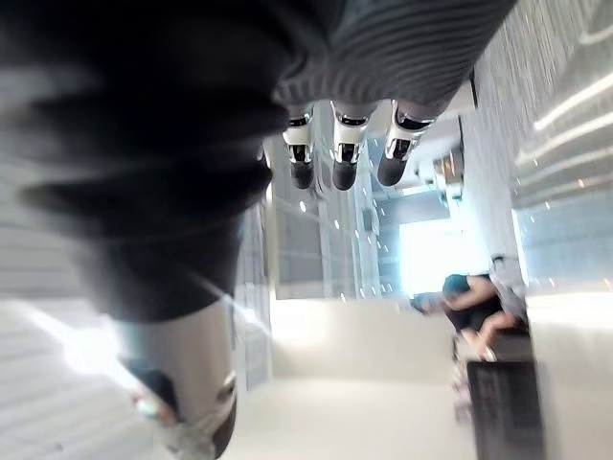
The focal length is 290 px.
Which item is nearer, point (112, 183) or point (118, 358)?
point (112, 183)

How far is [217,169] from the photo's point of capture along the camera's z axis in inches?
2.19

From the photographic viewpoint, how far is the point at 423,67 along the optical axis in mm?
70

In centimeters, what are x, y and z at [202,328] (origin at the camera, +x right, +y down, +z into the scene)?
(-2.3, 2.1, 6.9)

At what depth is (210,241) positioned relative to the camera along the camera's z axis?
0.061m

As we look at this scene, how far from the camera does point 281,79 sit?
0.061 m

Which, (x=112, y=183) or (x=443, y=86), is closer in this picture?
(x=112, y=183)

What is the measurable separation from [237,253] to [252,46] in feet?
0.136

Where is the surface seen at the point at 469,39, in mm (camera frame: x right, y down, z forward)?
(38, -45, 64)

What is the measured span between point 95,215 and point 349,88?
65 millimetres

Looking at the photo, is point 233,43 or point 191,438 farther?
point 191,438

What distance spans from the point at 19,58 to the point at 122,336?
54mm

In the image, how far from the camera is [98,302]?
0.064 meters

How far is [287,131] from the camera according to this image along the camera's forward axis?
153 millimetres

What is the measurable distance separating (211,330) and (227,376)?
1.7cm

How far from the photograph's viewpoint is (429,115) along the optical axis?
0.113 metres

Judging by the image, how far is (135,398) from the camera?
7.1 cm

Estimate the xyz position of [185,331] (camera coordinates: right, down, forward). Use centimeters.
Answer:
(-2.6, 2.1, 6.7)

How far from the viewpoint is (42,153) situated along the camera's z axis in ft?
0.153

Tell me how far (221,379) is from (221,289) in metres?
0.026

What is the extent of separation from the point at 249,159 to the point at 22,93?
1.39 inches
